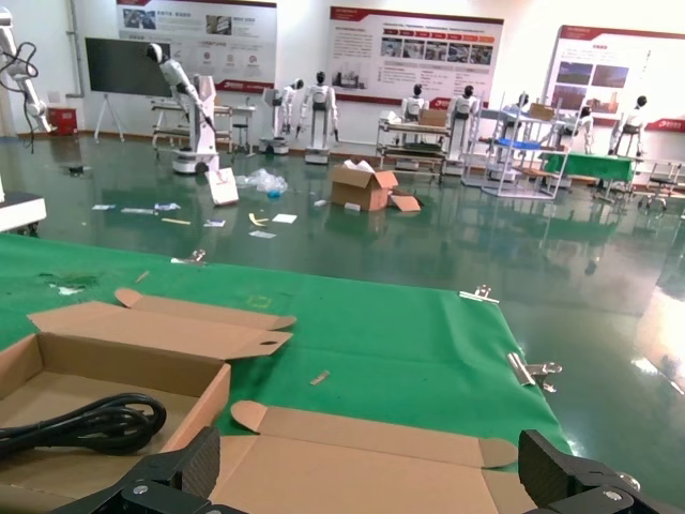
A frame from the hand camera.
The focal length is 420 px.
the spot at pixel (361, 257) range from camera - 3.27 m
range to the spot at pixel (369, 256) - 3.31 m
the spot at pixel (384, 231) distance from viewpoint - 3.95 m
